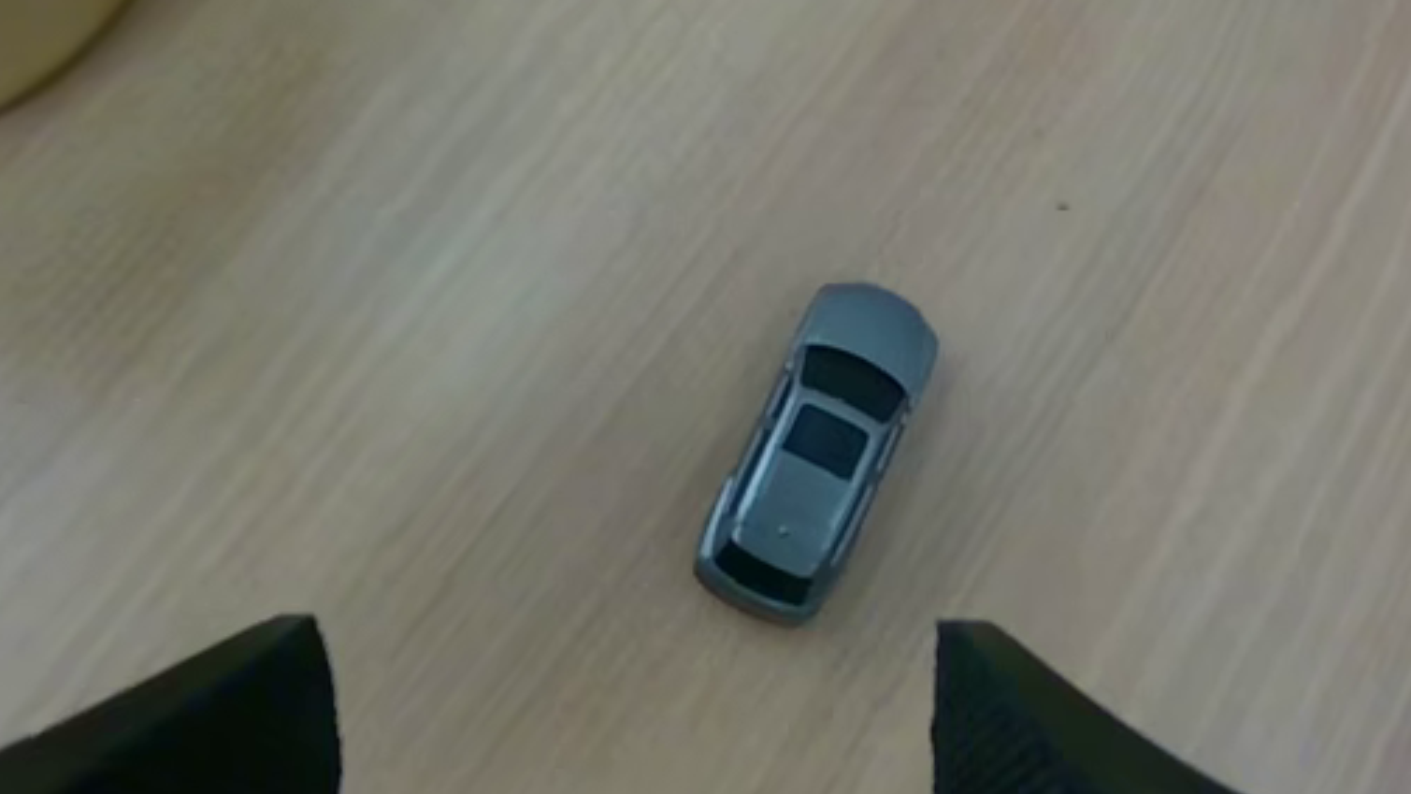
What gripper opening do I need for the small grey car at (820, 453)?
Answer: 24 millimetres
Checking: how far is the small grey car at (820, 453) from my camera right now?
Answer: 195 millimetres
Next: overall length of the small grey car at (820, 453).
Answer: 66 millimetres
